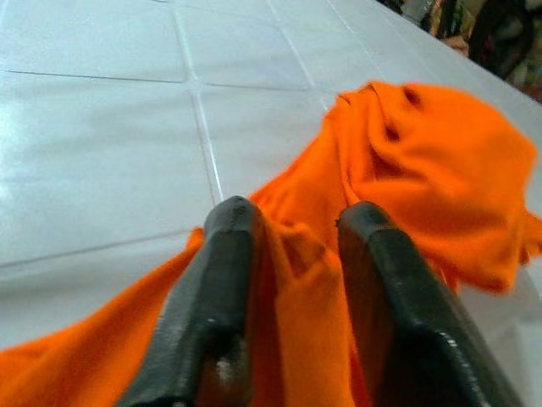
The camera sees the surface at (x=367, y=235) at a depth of 77 millimeters.
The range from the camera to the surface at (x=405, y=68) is 387 millimeters.
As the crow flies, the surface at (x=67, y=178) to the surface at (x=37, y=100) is 47 millimeters.
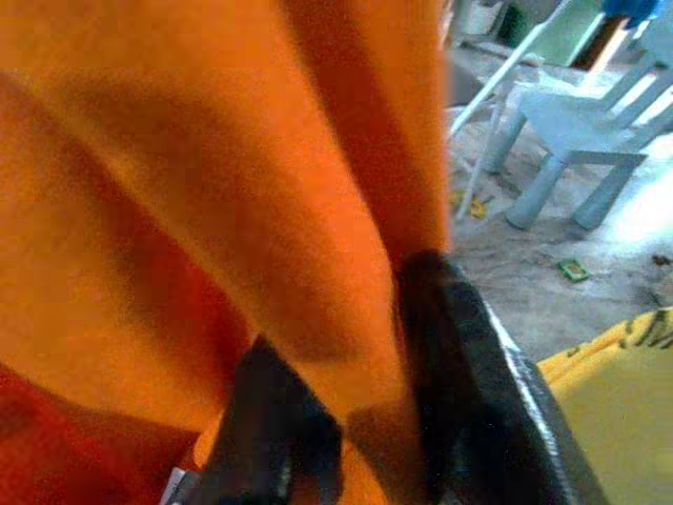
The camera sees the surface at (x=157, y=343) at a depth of 82 millimeters.
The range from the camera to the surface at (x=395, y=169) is 75 millimeters.
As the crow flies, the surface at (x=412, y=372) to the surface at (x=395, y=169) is 34 millimeters.
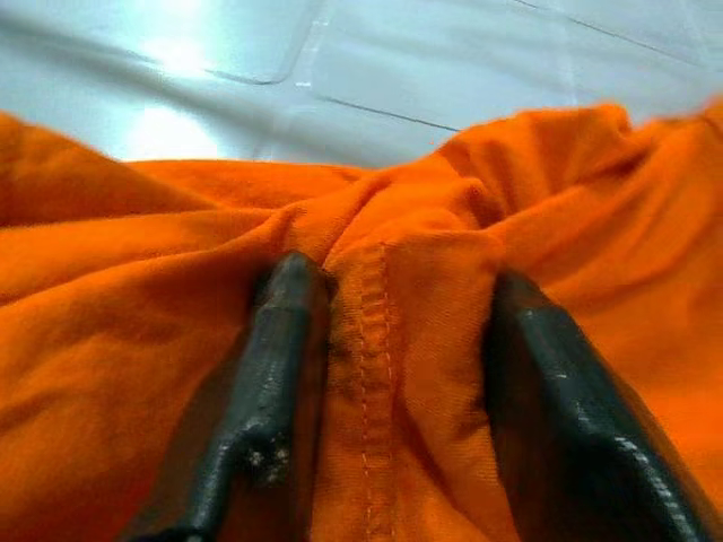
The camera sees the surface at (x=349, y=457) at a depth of 77 millimeters.
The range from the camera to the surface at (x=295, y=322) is 70 millimeters.
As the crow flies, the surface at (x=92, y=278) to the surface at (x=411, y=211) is 60 millimeters.
